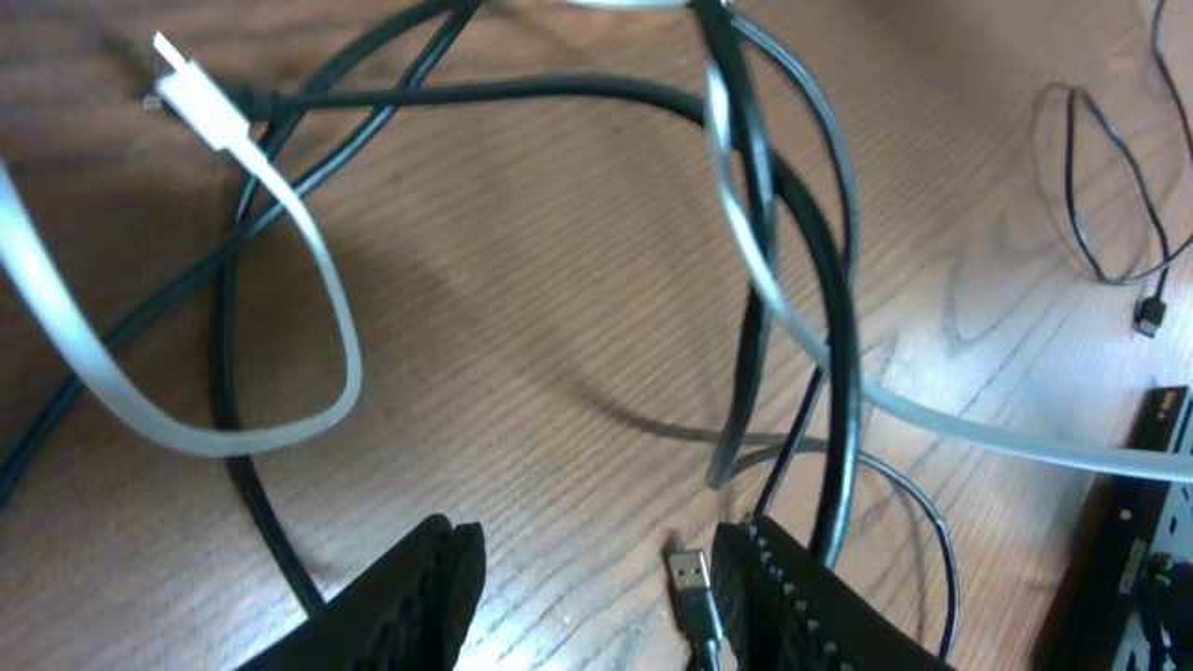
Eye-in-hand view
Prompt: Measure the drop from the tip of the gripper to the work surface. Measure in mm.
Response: 94 mm

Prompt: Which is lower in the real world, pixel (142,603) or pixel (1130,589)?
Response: pixel (142,603)

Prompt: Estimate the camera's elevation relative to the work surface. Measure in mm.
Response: 180 mm

